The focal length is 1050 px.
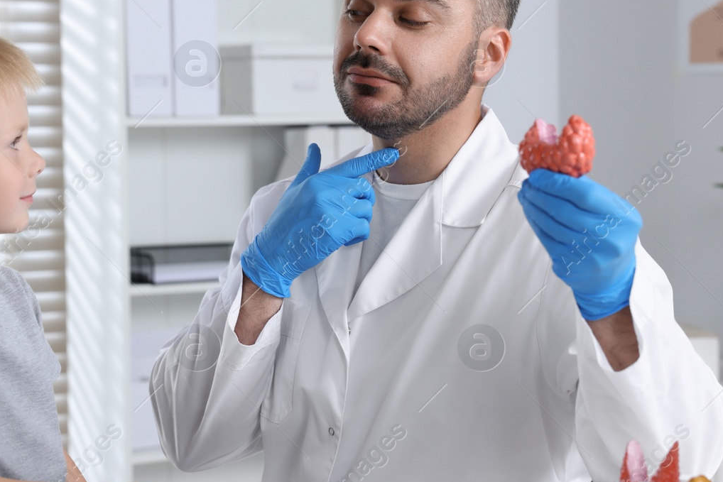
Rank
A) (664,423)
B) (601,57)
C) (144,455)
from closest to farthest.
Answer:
(664,423), (144,455), (601,57)

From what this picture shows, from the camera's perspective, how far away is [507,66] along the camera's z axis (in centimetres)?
315

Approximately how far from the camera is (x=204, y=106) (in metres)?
2.49

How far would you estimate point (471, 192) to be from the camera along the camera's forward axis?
1.51m

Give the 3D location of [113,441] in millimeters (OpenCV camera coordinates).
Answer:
(-575, 464, 2443)

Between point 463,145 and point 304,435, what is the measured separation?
481 mm

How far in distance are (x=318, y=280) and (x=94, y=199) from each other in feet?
3.72

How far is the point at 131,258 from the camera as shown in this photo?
2562 millimetres

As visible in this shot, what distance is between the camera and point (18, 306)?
1.20 metres

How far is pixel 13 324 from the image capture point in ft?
3.82

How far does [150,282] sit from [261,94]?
0.52 metres

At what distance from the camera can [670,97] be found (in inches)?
110

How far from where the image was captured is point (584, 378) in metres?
1.20

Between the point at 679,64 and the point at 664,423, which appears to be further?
the point at 679,64

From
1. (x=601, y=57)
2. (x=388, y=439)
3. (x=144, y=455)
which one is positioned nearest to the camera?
(x=388, y=439)

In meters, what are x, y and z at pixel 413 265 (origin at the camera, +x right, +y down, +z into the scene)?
(0.07, 0.03, 1.48)

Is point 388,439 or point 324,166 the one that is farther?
point 324,166

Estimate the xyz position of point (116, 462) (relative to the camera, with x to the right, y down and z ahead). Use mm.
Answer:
(-570, 516, 2456)

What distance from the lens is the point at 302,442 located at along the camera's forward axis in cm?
148

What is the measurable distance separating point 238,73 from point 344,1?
1.06 meters

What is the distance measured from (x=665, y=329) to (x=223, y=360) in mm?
571

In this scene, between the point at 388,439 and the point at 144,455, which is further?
the point at 144,455

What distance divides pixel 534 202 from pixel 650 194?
180 centimetres
